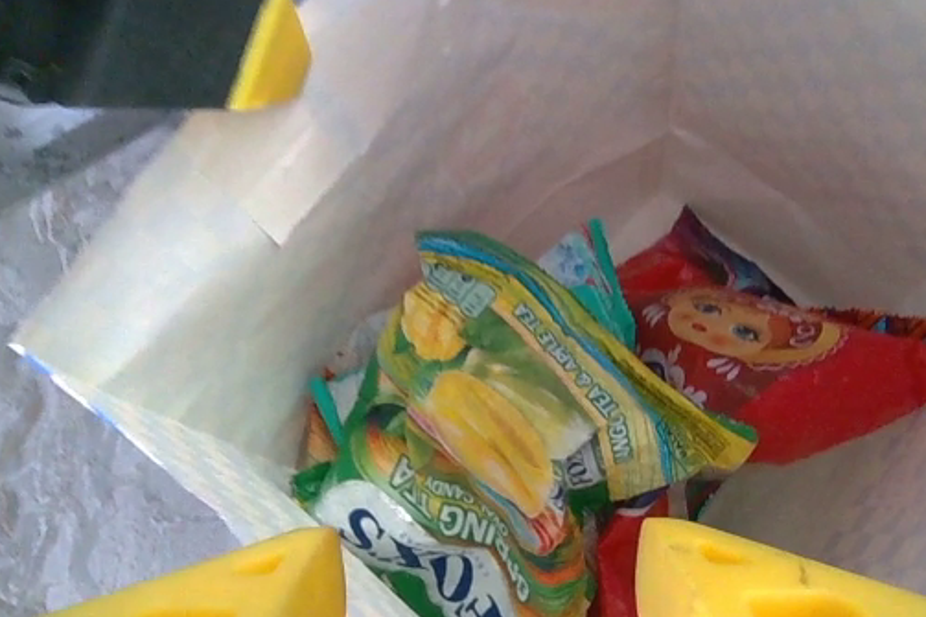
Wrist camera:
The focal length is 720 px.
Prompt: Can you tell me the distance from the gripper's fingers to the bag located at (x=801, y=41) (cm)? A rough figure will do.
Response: about 26 centimetres

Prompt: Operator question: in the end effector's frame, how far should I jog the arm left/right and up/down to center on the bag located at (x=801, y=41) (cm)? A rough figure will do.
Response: 13 centimetres right, 4 centimetres up

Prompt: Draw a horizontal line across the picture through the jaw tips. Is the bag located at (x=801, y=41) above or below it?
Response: above

